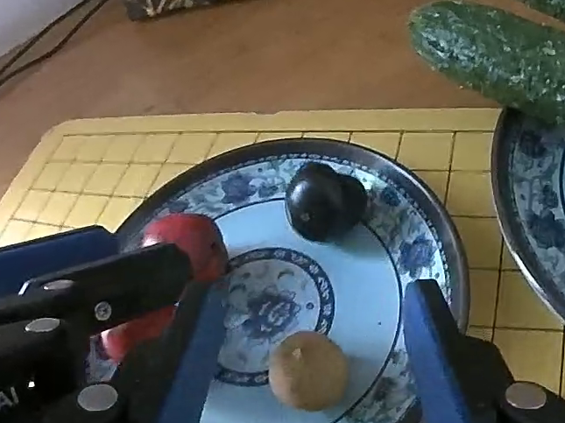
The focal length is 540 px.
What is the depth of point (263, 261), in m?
0.203
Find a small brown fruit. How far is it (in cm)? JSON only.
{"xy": [308, 370], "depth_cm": 14.7}
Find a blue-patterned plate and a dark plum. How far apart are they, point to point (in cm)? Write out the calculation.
Blue-patterned plate: pixel (394, 221), depth ≈ 19.5 cm
Dark plum: pixel (320, 203), depth ≈ 19.5 cm
Offset in the image plane ≈ 2.8 cm
Depth offset = 19.5 − 19.5 = 0.0 cm
Distance = √(offset in the image plane² + depth offset²) = √(2.8² + 0.0²) = 2.8 cm
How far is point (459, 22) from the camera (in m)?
0.190
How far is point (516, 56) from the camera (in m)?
0.175
